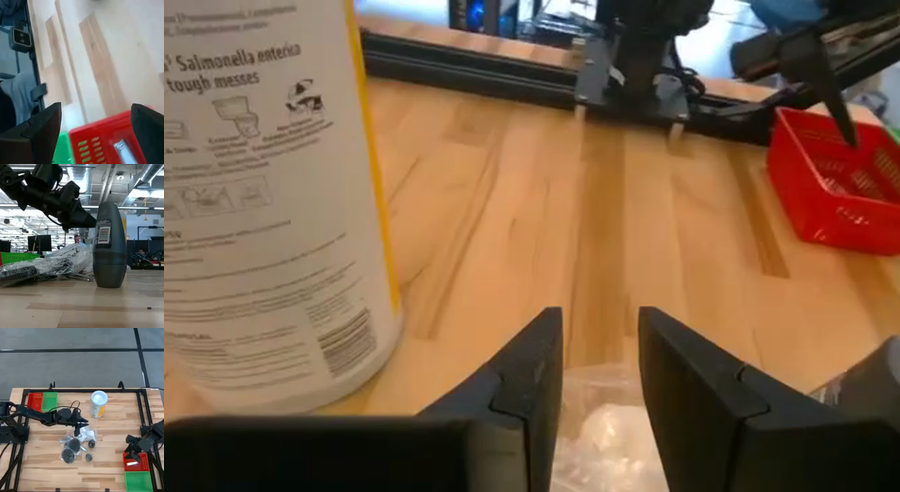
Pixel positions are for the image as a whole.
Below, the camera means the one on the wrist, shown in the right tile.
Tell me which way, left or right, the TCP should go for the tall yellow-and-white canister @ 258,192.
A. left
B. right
A
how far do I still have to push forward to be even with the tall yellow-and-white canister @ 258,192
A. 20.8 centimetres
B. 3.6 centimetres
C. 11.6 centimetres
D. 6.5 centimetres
B
